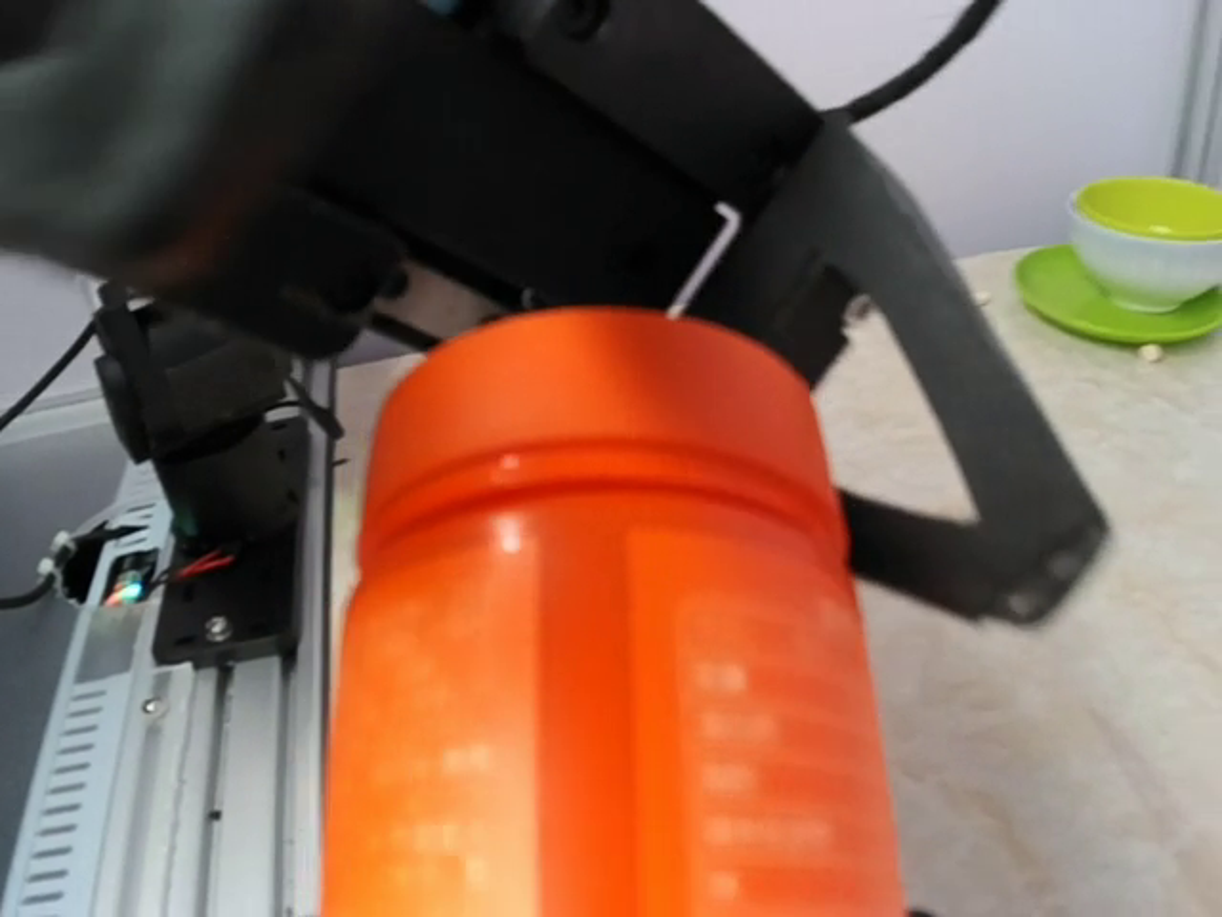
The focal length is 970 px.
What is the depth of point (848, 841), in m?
0.07
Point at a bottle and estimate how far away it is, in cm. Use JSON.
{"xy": [608, 715], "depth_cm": 6.6}
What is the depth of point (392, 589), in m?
0.08
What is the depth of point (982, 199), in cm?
75.0
